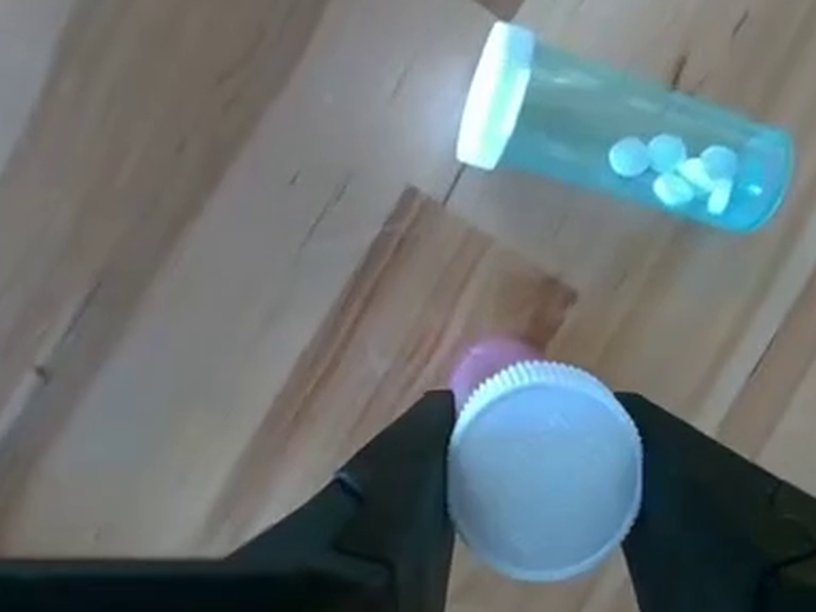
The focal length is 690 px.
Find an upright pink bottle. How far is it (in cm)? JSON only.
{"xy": [540, 474], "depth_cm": 8.7}
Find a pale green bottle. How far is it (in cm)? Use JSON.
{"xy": [629, 126], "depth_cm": 14.0}
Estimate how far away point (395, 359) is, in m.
0.151
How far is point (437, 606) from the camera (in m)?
0.082
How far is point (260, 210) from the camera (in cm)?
14.5
